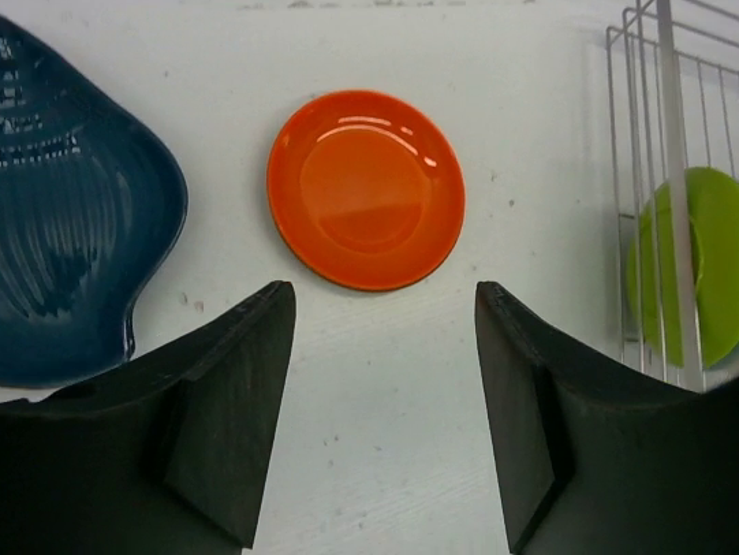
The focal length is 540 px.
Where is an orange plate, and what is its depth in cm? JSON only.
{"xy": [365, 182], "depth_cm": 40.3}
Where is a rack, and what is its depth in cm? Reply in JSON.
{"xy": [720, 86], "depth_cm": 58.9}
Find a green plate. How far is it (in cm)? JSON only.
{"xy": [726, 230], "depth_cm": 35.1}
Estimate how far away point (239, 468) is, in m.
0.102
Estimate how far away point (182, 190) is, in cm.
32.5
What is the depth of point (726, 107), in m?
0.584
